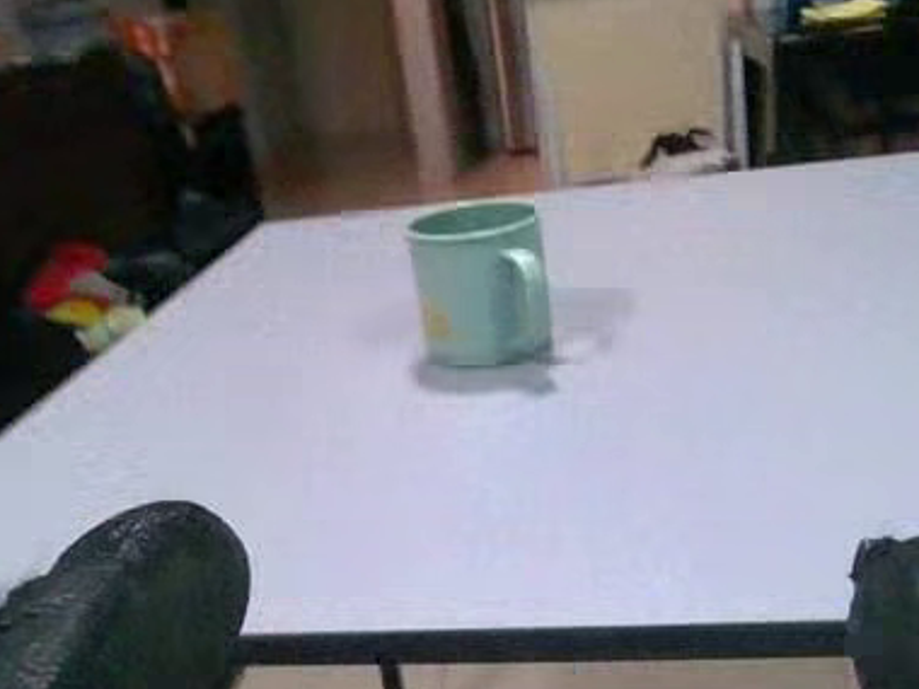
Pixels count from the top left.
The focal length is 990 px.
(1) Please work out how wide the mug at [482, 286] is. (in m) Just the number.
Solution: 0.071
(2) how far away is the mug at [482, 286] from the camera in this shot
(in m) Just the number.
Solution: 0.529
